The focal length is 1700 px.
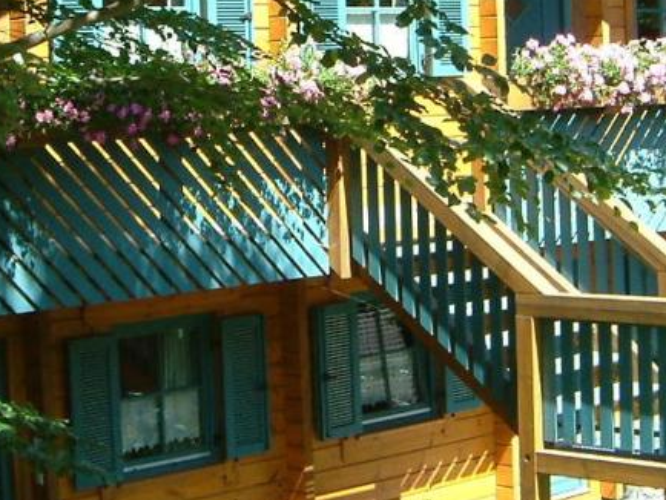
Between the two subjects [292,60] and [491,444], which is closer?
[292,60]

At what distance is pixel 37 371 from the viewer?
1224 cm

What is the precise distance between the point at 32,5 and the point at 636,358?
424 cm

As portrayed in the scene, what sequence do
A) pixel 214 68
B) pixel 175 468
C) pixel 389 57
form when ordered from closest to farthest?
pixel 389 57, pixel 214 68, pixel 175 468

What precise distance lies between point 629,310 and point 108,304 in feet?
13.7

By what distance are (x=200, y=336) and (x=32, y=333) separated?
1.58m

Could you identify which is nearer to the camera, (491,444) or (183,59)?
(183,59)

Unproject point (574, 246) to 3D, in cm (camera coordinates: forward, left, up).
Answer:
(1284, -183, 3)

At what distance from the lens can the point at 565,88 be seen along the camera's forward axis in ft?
43.9

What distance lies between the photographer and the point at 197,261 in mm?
11106

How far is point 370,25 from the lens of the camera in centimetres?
1388

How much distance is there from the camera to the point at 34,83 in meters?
9.07

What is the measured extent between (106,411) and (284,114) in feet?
10.7

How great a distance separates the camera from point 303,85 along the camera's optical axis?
36.3 feet

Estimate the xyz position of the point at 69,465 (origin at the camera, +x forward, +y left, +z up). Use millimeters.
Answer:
(8707, 1328, -1085)

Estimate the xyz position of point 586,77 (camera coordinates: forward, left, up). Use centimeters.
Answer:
(1340, -202, 137)

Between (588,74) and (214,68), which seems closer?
(214,68)

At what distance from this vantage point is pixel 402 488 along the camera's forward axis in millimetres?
14663

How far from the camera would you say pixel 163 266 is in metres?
10.9

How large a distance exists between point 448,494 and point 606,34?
4.38 metres

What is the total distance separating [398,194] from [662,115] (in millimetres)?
3144

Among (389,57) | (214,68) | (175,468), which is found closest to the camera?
(389,57)

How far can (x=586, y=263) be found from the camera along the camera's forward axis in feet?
39.6
